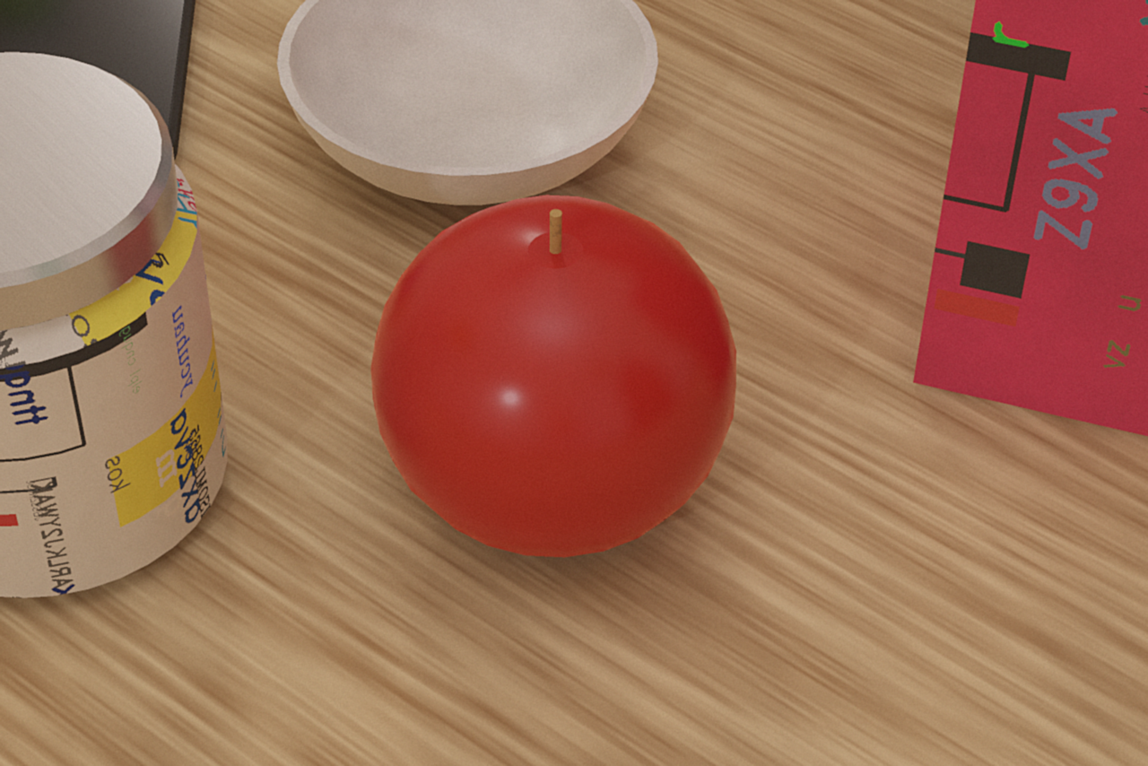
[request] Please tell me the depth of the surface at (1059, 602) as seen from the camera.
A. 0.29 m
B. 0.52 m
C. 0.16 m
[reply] B.
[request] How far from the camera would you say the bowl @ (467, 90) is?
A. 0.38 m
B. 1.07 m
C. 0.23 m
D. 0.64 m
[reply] D.
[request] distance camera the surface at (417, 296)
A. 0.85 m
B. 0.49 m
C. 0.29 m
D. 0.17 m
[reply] B.
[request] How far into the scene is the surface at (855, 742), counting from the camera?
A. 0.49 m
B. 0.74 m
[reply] A.
